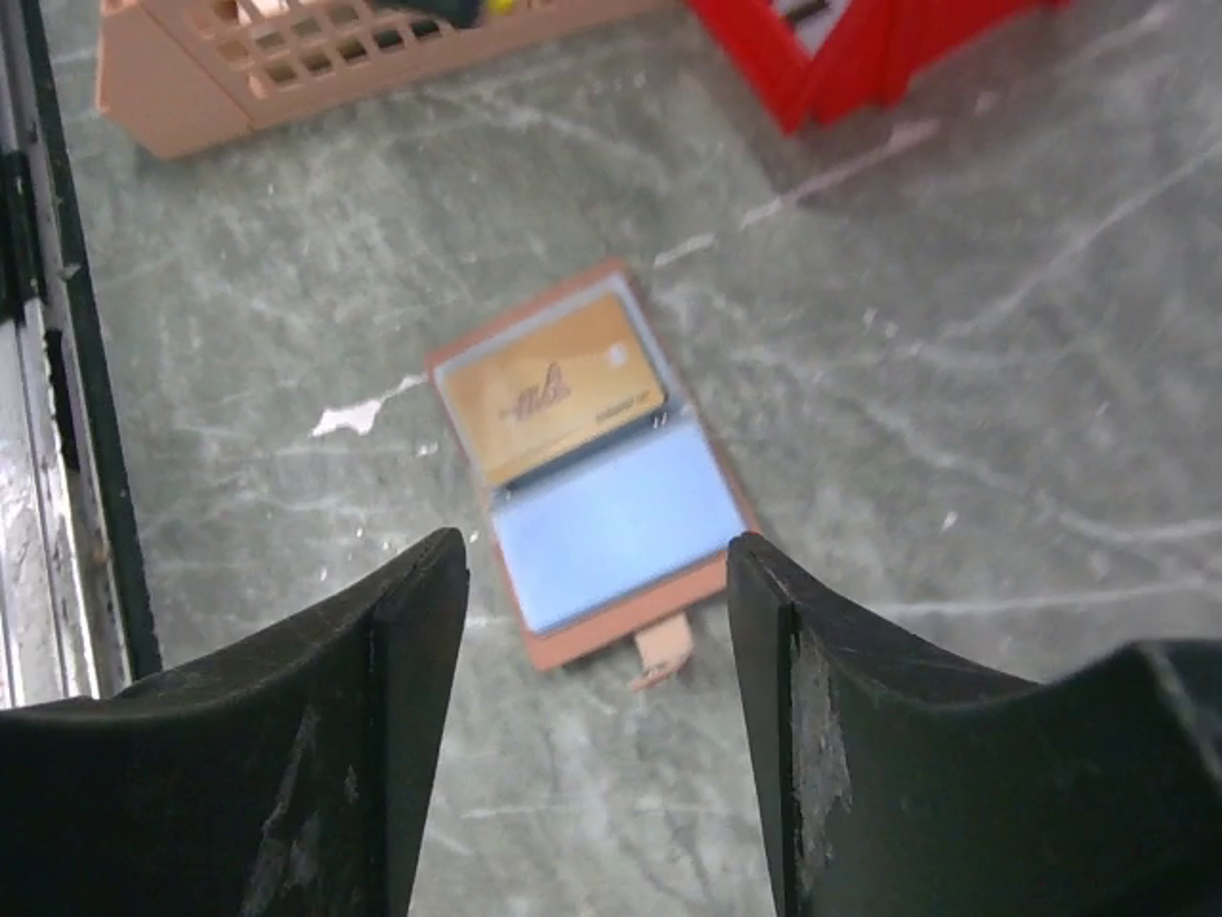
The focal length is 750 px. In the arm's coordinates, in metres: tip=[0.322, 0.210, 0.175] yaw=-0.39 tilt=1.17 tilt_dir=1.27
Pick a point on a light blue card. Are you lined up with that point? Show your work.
Light blue card: pixel (646, 507)
Spot straight below the gripper: (697, 603)
Gap right in the image ≈ -0.019 m
Gap up in the image ≈ 0.039 m
Image right, in the arm's axes = (cos(yaw), sin(yaw)) = (cos(-0.39), sin(-0.39)) = (0.925, -0.380)
Image up, in the arm's axes = (-sin(yaw), cos(yaw)) = (0.380, 0.925)
Move = gap right × image right + gap up × image up = -0.019 × (0.925, -0.380) + 0.039 × (0.380, 0.925) = (-0.003, 0.043) m
Goal = tip + move = (0.322, 0.210) + (-0.003, 0.043) = (0.319, 0.253) m
Length of the move = √((-0.003)² + 0.043²) = 0.043 m
Lined up (within 0.02 m)? 0.043 ≥ 0.02, so no
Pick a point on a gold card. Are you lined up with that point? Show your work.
Gold card: pixel (566, 383)
Spot straight below the gripper: (697, 603)
Gap right in the image ≈ -0.054 m
Gap up in the image ≈ 0.094 m
Image right, in the arm's axes = (cos(yaw), sin(yaw)) = (cos(-0.39), sin(-0.39)) = (0.925, -0.380)
Image up, in the arm's axes = (-sin(yaw), cos(yaw)) = (0.380, 0.925)
Move = gap right × image right + gap up × image up = -0.054 × (0.925, -0.380) + 0.094 × (0.380, 0.925) = (-0.014, 0.107) m
Goal = tip + move = (0.322, 0.210) + (-0.014, 0.107) = (0.308, 0.317) m
Length of the move = √((-0.014)² + 0.107²) = 0.108 m
Lined up (within 0.02 m)? 0.108 ≥ 0.02, so no
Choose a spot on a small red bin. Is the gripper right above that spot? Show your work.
Small red bin: pixel (875, 42)
Spot straight below the gripper: (697, 603)
Gap right in the image ≈ 0.083 m
Gap up in the image ≈ 0.221 m
Image right, in the arm's axes = (cos(yaw), sin(yaw)) = (cos(-0.39), sin(-0.39)) = (0.925, -0.380)
Image up, in the arm's axes = (-sin(yaw), cos(yaw)) = (0.380, 0.925)
Move = gap right × image right + gap up × image up = 0.083 × (0.925, -0.380) + 0.221 × (0.380, 0.925) = (0.161, 0.173) m
Goal = tip + move = (0.322, 0.210) + (0.161, 0.173) = (0.483, 0.383) m
Length of the move = √(0.161² + 0.173²) = 0.236 m
Lined up (within 0.02 m)? 0.236 ≥ 0.02, so no
